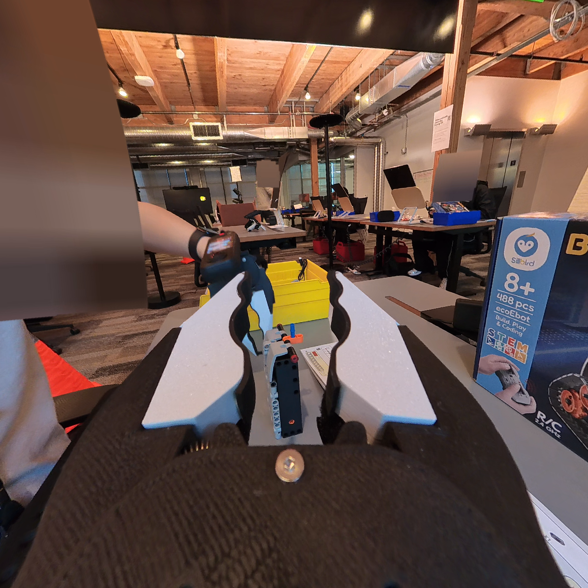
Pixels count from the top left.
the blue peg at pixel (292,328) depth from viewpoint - 0.9 ft.
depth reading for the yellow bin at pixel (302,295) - 1.8 ft.
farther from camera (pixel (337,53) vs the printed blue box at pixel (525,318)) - Pixel (337,53).
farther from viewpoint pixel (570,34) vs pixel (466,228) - Pixel (570,34).
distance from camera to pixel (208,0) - 6.7 ft.
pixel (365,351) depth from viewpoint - 0.3 ft.
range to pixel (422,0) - 7.9 ft.
